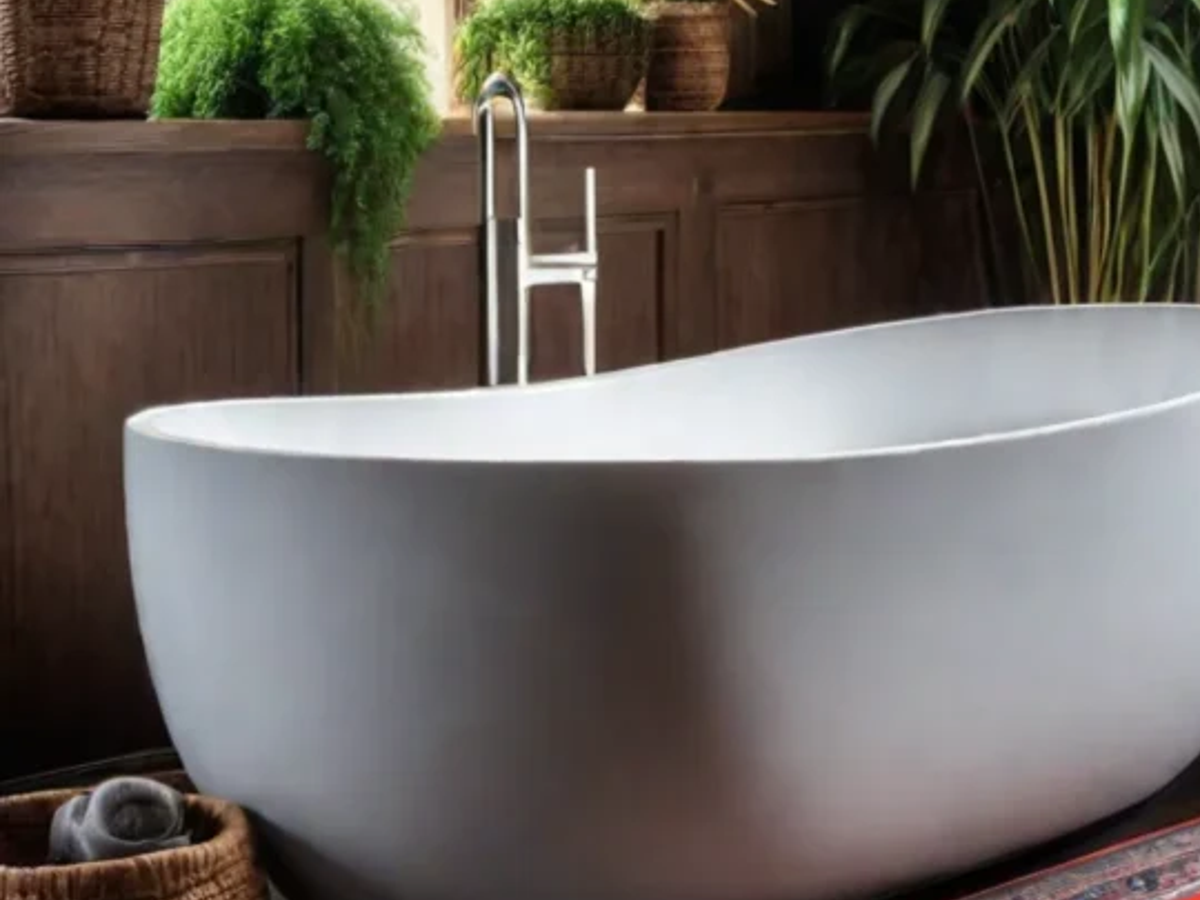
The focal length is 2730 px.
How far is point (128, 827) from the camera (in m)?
2.62
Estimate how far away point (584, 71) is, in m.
4.08
